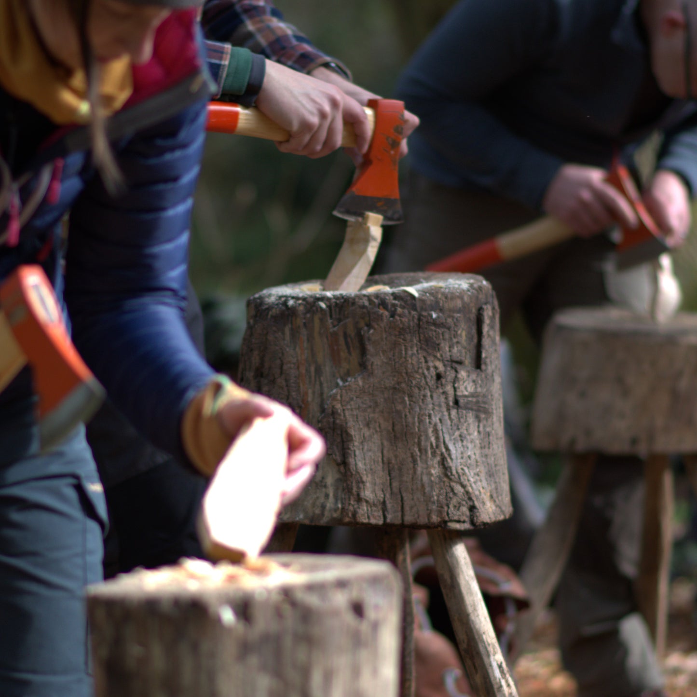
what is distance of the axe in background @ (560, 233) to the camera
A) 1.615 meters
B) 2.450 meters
B
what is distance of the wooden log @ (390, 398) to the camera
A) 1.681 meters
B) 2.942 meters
A
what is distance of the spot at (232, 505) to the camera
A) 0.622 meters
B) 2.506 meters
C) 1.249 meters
C
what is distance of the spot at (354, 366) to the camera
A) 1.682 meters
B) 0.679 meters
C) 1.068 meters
A
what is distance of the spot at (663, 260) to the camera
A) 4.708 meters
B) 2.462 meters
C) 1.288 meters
B
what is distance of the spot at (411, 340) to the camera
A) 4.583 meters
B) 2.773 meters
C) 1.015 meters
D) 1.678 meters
D
